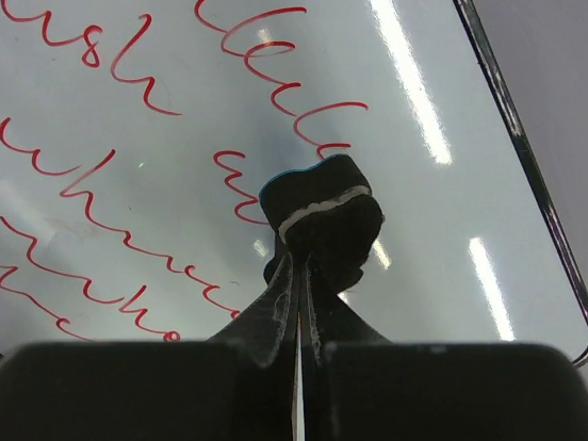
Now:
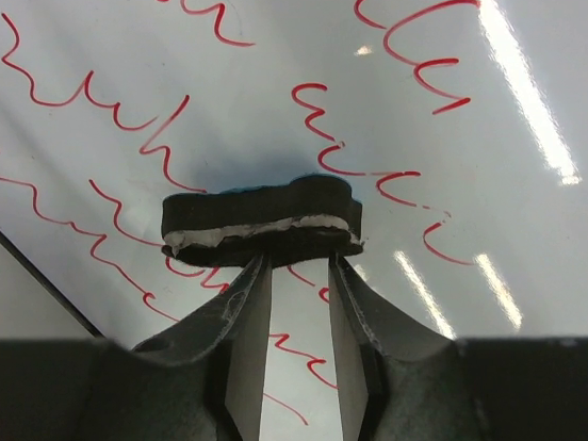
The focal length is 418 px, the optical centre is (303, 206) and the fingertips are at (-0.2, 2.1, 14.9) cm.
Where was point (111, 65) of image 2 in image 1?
[32, 115]
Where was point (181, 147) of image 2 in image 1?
[104, 193]
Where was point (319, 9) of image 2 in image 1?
[241, 93]
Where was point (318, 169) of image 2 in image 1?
[235, 219]
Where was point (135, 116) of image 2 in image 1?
[57, 163]
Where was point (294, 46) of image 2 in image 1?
[218, 120]
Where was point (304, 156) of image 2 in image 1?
[222, 206]
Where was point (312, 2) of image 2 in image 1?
[235, 88]
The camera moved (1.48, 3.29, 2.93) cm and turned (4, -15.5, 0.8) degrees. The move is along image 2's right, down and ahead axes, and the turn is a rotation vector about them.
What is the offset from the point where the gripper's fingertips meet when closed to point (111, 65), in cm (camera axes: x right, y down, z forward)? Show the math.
In image 1: (32, 115)
Lens distortion: small
Without the rotation = (32, 115) rotated by (-4, 15.5, -0.8) degrees = (173, 157)
Parallax in y = 157 - 65 = 92 px
Pixels from centre = 157 - 206 = -49 px
Depth = (focal length · move down - pixels from centre · move ahead) / parallax = (418 · 3.29 - (-49) · 2.93) / 92 = (1375.22 - (-143.57)) / 92 = 1518.79 / 92 = 16.5 cm
Right of the camera = (x - centre x) · depth / focal length = (111 - 303) · 16.5 / 418 = -7.6 cm
Down from the camera = (y - centre y) · depth / focal length = (65 - 206) · 16.5 / 418 = -5.6 cm
From the fingertips = (right, down, depth) - fingertips = (-7.6, -5.6, 16.5) - (-0.2, 2.1, 14.9) = (-7.4, -7.7, 1.6) cm
Is that point where the fingertips would close? no
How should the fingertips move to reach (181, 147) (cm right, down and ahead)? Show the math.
In image 1: (104, 193)
Lens distortion: small
Without the rotation = (104, 193) rotated by (-4, 15.5, -0.8) degrees = (230, 224)
Parallax in y = 224 - 147 = 77 px
Pixels from centre = 224 - 206 = 18 px
Depth = (focal length · move down - pixels from centre · move ahead) / parallax = (418 · 3.29 - 18 · 2.93) / 77 = (1375.22 - 52.74) / 77 = 1322.48 / 77 = 17.2 cm
Right of the camera = (x - centre x) · depth / focal length = (181 - 303) · 17.2 / 418 = -5.0 cm
Down from the camera = (y - centre y) · depth / focal length = (147 - 206) · 17.2 / 418 = -2.4 cm
From the fingertips = (right, down, depth) - fingertips = (-5.0, -2.4, 17.2) - (-0.2, 2.1, 14.9) = (-4.8, -4.5, 2.3) cm
Is that point where the fingertips would close? no
